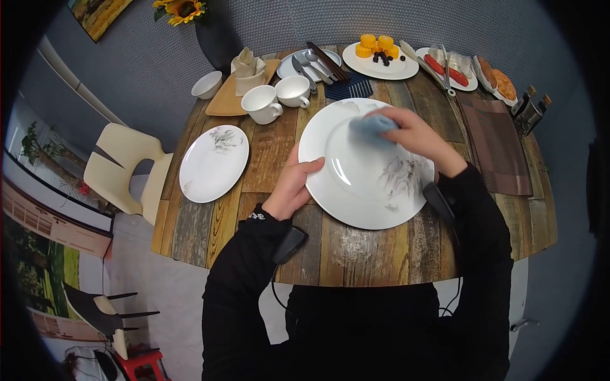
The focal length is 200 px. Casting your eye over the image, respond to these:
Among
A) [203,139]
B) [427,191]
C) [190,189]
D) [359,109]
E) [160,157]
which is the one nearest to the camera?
[427,191]

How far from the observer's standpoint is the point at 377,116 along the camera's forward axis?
0.25 m

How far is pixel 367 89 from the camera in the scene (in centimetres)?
42.2

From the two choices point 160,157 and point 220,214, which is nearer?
point 220,214

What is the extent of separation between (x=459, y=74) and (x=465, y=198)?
43.6 cm

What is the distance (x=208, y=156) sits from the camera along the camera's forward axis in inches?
16.78

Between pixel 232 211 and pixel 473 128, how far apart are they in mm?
588

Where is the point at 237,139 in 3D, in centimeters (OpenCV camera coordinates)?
(-15.1, -11.3, 42.3)

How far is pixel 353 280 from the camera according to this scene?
0.943ft

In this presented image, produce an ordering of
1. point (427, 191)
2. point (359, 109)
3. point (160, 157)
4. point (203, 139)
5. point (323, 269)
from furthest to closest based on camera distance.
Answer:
point (160, 157), point (203, 139), point (359, 109), point (323, 269), point (427, 191)

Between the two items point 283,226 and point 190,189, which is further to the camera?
point 190,189

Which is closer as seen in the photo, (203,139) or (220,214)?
(220,214)

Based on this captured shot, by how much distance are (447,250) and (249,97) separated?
1.651ft

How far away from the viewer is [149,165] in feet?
2.92

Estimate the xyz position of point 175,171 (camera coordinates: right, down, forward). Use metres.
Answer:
(-0.343, -0.046, 0.448)

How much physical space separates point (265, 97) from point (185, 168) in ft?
0.85

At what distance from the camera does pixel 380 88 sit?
420 mm

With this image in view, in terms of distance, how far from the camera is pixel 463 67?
37.1 centimetres

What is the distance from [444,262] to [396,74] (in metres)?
0.47

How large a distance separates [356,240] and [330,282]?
0.08 metres

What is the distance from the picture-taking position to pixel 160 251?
1.216ft

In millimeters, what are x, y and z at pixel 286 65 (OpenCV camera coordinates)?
(-49, -367, 504)

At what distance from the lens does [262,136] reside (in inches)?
16.74
